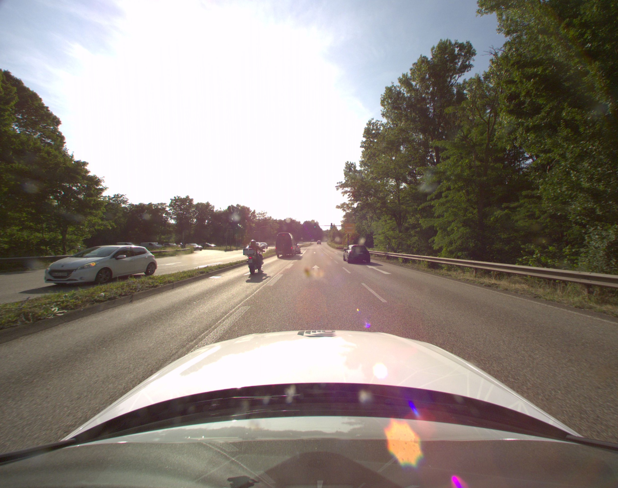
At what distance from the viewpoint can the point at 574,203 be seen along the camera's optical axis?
291 inches

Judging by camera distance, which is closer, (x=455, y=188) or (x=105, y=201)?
(x=455, y=188)

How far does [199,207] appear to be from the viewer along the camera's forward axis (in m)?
70.6

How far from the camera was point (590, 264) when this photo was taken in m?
7.22

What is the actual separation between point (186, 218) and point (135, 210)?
1647 cm

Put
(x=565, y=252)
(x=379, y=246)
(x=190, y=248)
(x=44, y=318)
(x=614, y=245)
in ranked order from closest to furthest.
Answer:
(x=44, y=318) → (x=614, y=245) → (x=565, y=252) → (x=379, y=246) → (x=190, y=248)

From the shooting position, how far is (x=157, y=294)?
7.45 metres

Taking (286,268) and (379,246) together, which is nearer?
(286,268)

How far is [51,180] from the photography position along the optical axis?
61.4ft

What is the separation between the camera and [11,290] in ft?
24.6

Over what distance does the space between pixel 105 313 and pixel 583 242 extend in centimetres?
1328

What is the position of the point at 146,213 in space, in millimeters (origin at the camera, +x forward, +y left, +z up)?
(69781, 50276, 8778)

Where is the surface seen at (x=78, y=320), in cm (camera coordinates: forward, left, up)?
(491, 499, -163)

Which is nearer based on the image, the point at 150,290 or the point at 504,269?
the point at 150,290

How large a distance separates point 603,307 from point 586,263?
10.5 feet

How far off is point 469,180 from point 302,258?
16302mm

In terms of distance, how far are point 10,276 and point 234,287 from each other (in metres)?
12.7

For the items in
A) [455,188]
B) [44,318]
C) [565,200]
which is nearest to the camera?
[44,318]

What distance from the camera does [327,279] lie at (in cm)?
1008

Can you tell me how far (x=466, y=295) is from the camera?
654 cm

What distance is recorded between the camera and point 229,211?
7656cm

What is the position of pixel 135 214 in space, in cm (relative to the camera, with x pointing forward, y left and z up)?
(6982, 5372, 845)

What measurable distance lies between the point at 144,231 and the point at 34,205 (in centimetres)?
6251
